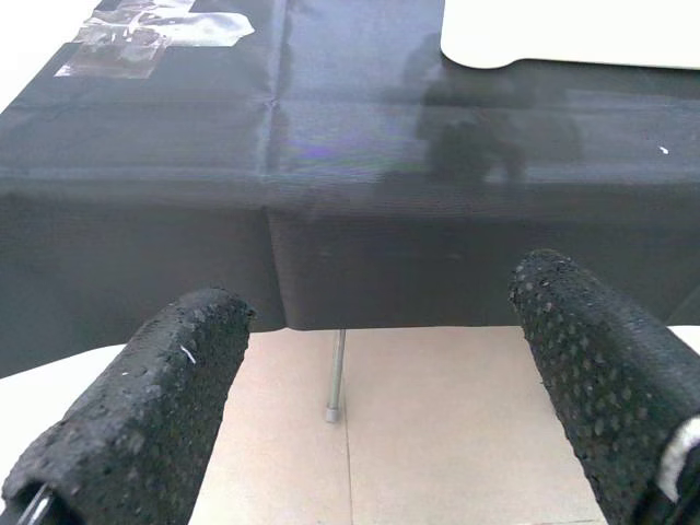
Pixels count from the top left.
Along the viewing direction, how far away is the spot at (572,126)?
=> 258 millimetres
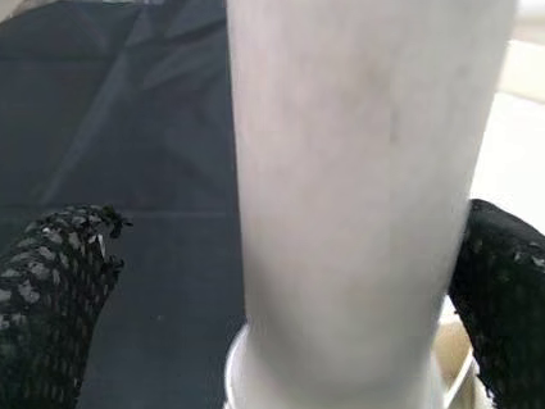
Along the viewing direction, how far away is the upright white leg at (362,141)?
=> 62 millimetres
